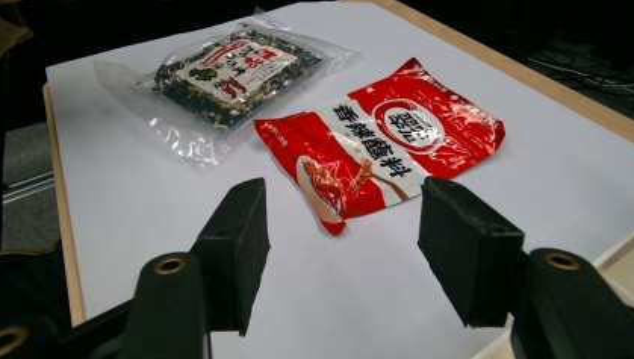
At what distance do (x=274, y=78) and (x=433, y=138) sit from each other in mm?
198

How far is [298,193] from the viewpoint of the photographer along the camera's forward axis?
298 millimetres

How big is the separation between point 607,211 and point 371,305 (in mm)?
225

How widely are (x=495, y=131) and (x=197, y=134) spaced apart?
299mm

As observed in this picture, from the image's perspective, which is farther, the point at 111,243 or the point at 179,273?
the point at 111,243

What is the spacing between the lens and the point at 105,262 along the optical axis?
0.255 meters

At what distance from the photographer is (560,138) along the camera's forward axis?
1.117 feet

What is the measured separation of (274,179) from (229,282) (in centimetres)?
23.9

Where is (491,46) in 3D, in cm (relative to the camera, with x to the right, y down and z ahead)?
(79.6, -60.9, 149.4)

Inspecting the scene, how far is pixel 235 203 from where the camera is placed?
8.6 cm

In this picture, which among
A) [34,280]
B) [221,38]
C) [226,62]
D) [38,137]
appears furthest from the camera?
[38,137]

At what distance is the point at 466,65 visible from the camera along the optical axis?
1.419ft

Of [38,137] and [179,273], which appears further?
[38,137]

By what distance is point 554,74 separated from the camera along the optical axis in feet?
5.201

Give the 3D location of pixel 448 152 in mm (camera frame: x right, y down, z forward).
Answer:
(130, -27, 323)

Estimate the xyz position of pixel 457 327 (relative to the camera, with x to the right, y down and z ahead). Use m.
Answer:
(0.095, 0.100, 0.221)

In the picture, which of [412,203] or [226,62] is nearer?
[412,203]

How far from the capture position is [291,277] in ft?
0.806

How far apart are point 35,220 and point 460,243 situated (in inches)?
54.82

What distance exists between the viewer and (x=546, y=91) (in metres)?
0.395

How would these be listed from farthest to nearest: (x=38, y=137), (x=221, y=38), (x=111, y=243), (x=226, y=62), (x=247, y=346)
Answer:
(x=38, y=137)
(x=221, y=38)
(x=226, y=62)
(x=111, y=243)
(x=247, y=346)

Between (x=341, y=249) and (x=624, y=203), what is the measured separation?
0.830ft

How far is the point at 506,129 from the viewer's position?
0.350m
